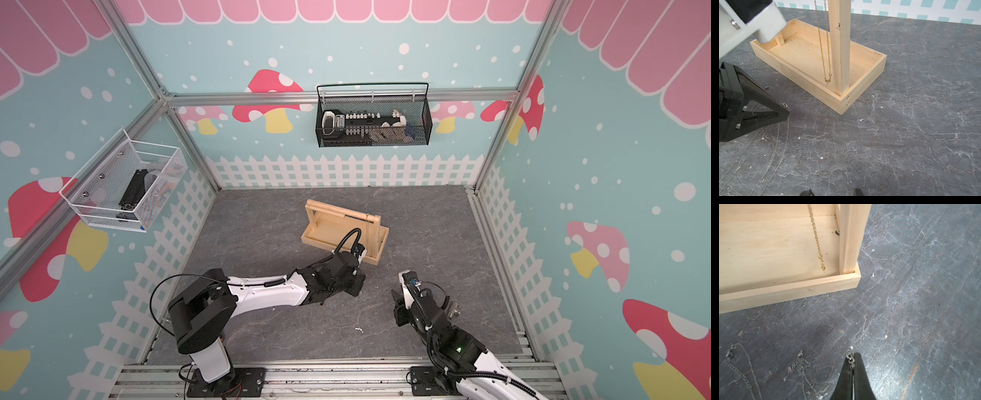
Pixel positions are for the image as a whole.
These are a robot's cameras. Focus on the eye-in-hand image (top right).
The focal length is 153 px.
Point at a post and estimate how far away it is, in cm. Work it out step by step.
Position in the image: (839, 43)
Edges: (830, 40), (850, 40)
Apparent size = 850 - 830 = 20 px
Real size ≈ 2.8 cm
Distance = focal length · real size / apparent size = 153 · 2.8 / 20 = 21.4 cm
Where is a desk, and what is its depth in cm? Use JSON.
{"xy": [946, 126], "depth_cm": 25.7}
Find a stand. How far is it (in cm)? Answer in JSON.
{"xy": [805, 53], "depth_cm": 40.6}
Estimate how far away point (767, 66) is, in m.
0.390
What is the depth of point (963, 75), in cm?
32.4
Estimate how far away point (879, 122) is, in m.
0.272
